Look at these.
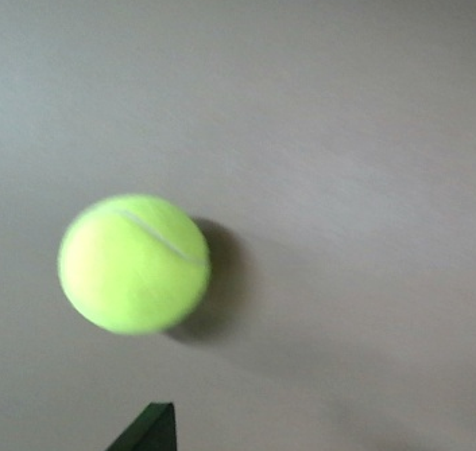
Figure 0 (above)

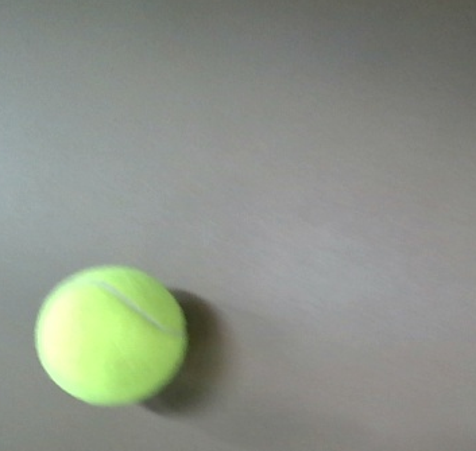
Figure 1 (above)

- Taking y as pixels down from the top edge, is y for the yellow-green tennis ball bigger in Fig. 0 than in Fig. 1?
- no
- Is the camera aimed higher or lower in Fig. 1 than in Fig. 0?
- higher
